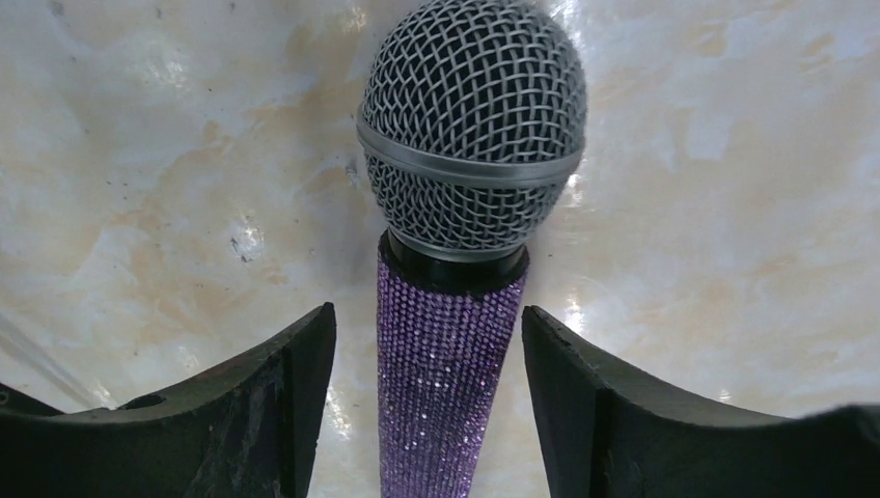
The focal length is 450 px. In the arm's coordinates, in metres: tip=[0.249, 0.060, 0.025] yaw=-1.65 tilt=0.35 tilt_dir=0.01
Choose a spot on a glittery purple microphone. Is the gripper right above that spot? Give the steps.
Glittery purple microphone: pixel (448, 354)
Going straight down, the gripper lands at: (428, 313)
Gap right in the picture ≈ 0.007 m
Gap up in the picture ≈ 0.008 m, after correcting for the viewing angle (in raw pixels, the point is below the landing spot)
Picture right, in the arm's axes = (cos(yaw), sin(yaw)) = (cos(-1.65), sin(-1.65)) = (-0.079, -0.997)
Picture up, in the arm's axes = (-sin(yaw), cos(yaw)) = (0.997, -0.079)
Move = gap right × picture right + gap up × picture up = 0.007 × (-0.079, -0.997) + 0.008 × (0.997, -0.079) = (0.007, -0.008) m
New position = tip + move = (0.249, 0.060) + (0.007, -0.008) = (0.256, 0.052) m
Distance to move = √(0.007² + (-0.008)²) = 0.011 m
Lined up (within 0.02 m)? 0.011 < 0.02, so yes
